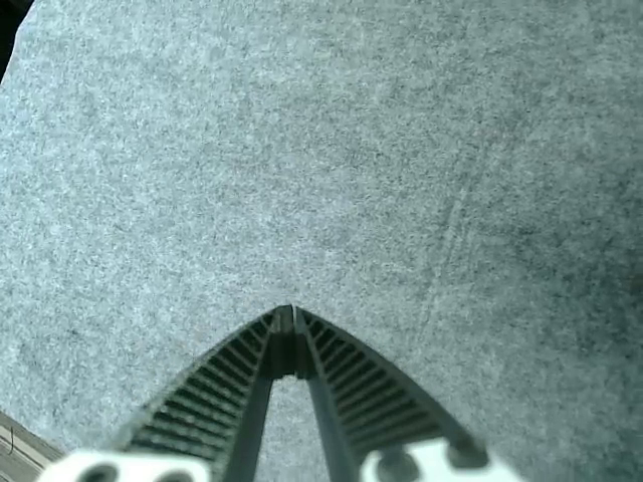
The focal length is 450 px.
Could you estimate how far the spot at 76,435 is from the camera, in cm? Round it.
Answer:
31 cm
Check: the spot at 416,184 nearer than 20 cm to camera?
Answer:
No
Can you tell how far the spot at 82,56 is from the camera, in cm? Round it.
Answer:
35 cm
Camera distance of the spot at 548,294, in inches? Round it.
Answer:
10 in
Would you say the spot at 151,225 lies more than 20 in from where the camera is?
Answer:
No
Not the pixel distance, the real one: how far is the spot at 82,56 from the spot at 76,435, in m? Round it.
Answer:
0.28 m
